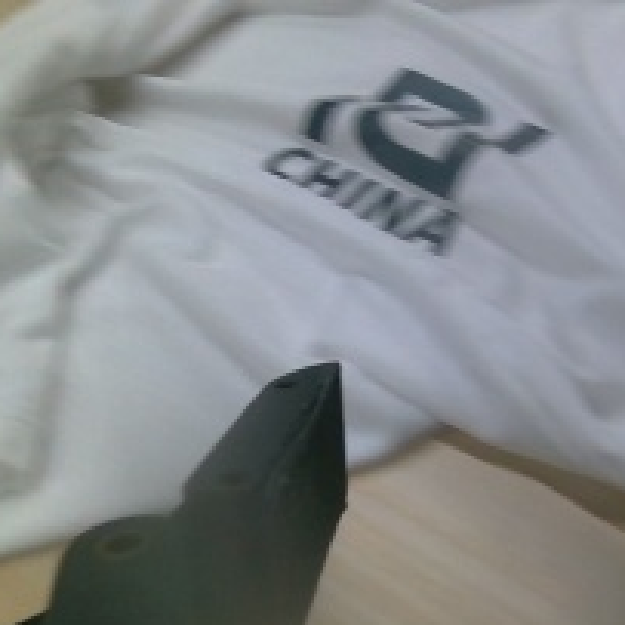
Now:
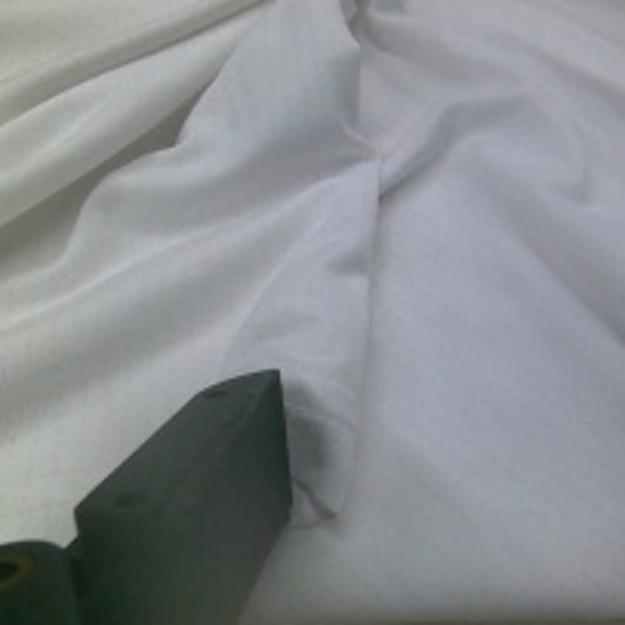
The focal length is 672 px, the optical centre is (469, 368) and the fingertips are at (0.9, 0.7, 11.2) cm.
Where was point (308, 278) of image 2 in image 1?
[6, 345]
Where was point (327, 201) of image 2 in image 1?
[25, 294]
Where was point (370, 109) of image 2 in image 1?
[64, 225]
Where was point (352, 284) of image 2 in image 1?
[39, 344]
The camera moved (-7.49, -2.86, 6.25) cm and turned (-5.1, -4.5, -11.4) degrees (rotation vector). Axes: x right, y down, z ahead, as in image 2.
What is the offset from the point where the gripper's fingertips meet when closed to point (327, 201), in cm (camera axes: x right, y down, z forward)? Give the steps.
In image 1: (25, 294)
Lens distortion: small
With the camera's turn undone = (25, 294) rotated by (5.1, 4.5, 11.4) degrees = (118, 158)
Disparity in x = 118 − 327 = -209 px
Pixels from centre = 118 − 469 = -351 px
Depth = (focal length × move right − pixels from centre × move ahead) / disparity = (672 × (-7.49) − (-351) × 6.25) / (-209) = (-5033.28 − (-2193.75)) / (-209) = -2839.53 / (-209) = 13.6 cm
Right of the camera = (x − centre x) × depth / focal length = (327 − 469) × 13.6 / 672 = -2.9 cm
Down from the camera = (y − centre y) × depth / focal length = (201 − 368) × 13.6 / 672 = -3.4 cm
From the fingertips = (right, down, depth) − fingertips = (-2.9, -3.4, 13.6) − (0.9, 0.7, 11.2) = (-3.8, -4.1, 2.4) cm
Is that point where the fingertips would close? no
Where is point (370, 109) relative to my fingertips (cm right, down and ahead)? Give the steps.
In image 1: (64, 225)
Lens distortion: small
With the camera's turn undone = (64, 225) rotated by (5.1, 4.5, 11.4) degrees = (163, 97)
Disparity in x = 163 − 370 = -207 px
Pixels from centre = 163 − 469 = -306 px
Depth = (focal length × move right − pixels from centre × move ahead) / disparity = (672 × (-7.49) − (-306) × 6.25) / (-207) = (-5033.28 − (-1912.5)) / (-207) = -3120.78 / (-207) = 15.1 cm
Right of the camera = (x − centre x) × depth / focal length = (370 − 469) × 15.1 / 672 = -2.2 cm
Down from the camera = (y − centre y) × depth / focal length = (109 − 368) × 15.1 / 672 = -5.8 cm
From the fingertips = (right, down, depth) − fingertips = (-2.2, -5.8, 15.1) − (0.9, 0.7, 11.2) = (-3.1, -6.5, 3.9) cm
Is that point where the fingertips would close? no
